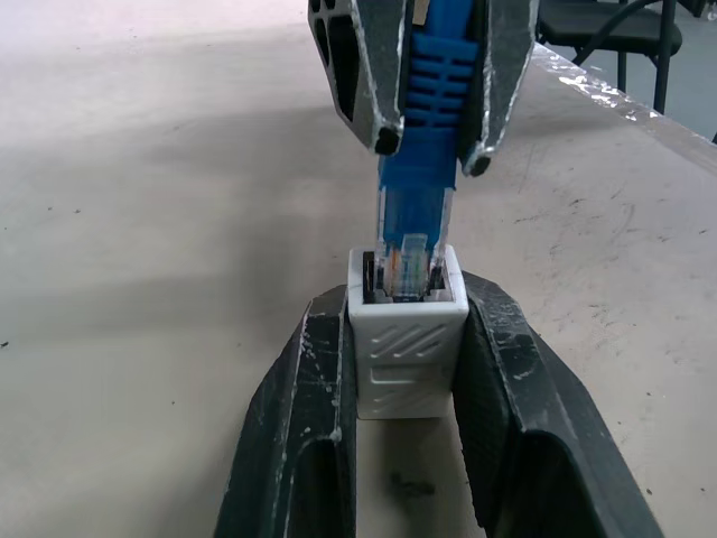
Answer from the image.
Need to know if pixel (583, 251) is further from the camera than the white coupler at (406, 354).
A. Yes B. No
A
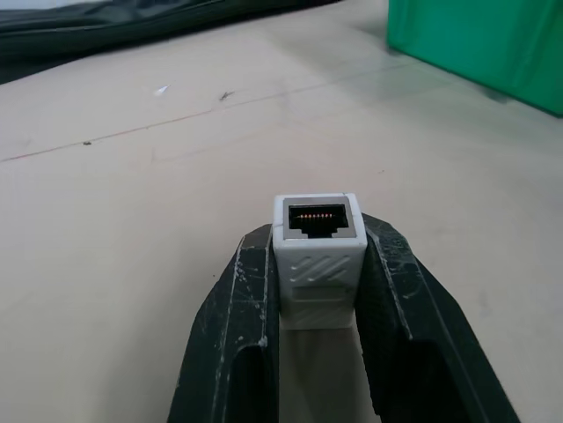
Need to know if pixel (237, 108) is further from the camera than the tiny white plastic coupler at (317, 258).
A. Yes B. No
A
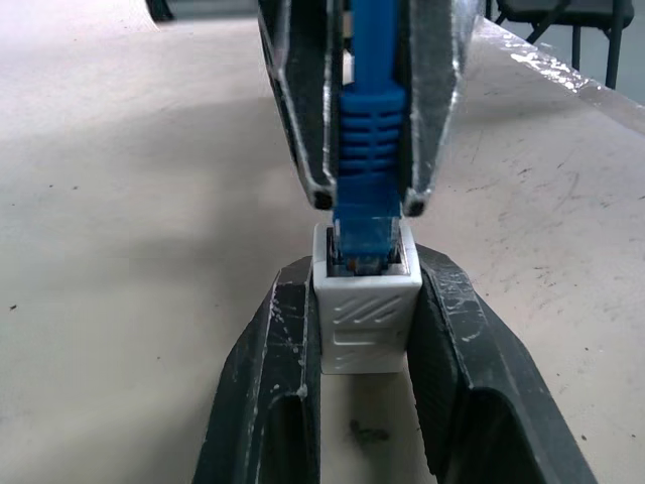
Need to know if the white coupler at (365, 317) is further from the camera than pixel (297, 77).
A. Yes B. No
A
